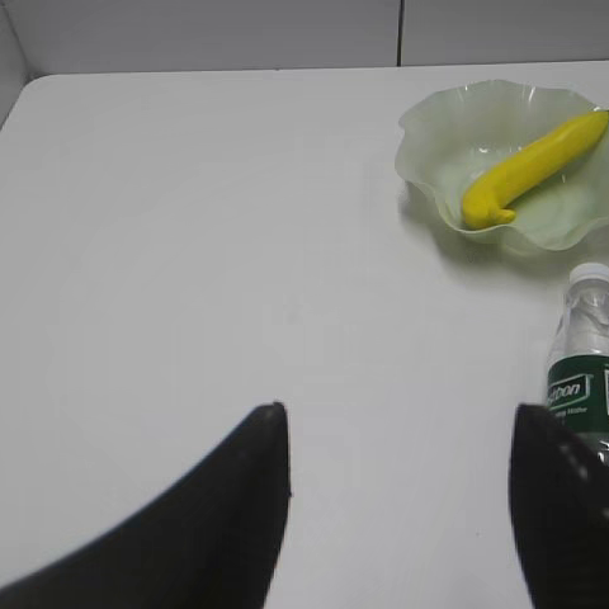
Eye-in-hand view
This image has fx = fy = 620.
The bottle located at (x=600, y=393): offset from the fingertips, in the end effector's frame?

11.2 cm right; 10.0 cm down; 19.3 cm forward.

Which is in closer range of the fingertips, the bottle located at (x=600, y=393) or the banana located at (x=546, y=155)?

The bottle.

